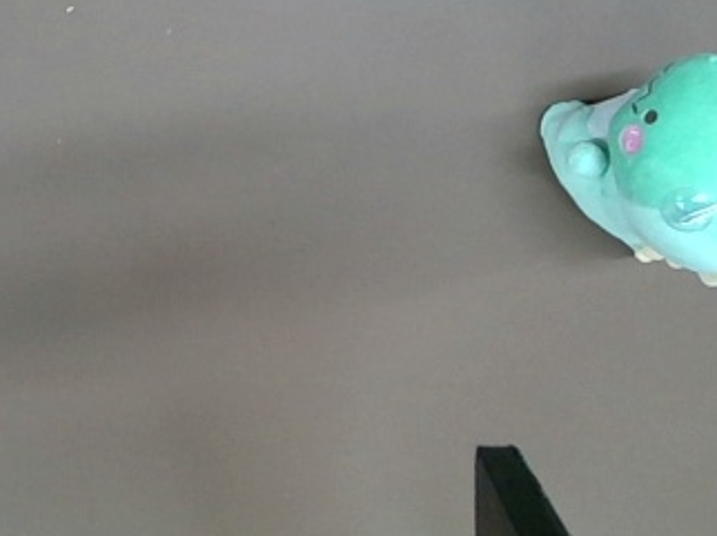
Prompt: side-to-side offset of the green plush dinosaur seen at <684, 167> from fingertips
Give it in mm.
Response: 232 millimeters to the right

Prompt: How far in the gripper's pointing direction does the green plush dinosaur seen at <684, 167> lie beyond the fingertips (mm)?
Response: 301 millimeters

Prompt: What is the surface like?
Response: It is a plain, smooth, grey-brown surface with a few tiny pale specks.

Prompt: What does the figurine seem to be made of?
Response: Glossy plastic or ceramic

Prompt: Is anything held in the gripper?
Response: No, nothing visible

